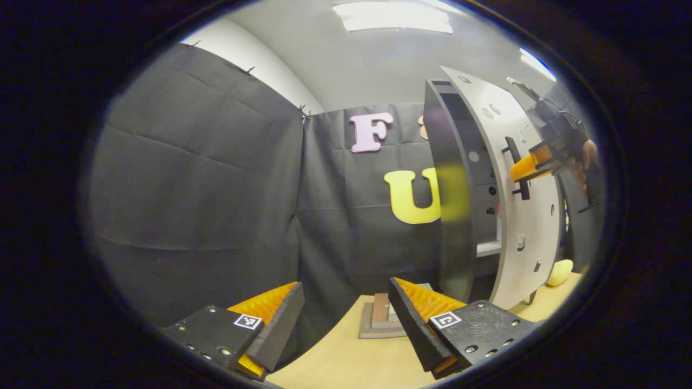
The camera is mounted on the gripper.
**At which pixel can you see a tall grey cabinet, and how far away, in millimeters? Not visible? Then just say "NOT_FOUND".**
(453, 227), 500 mm

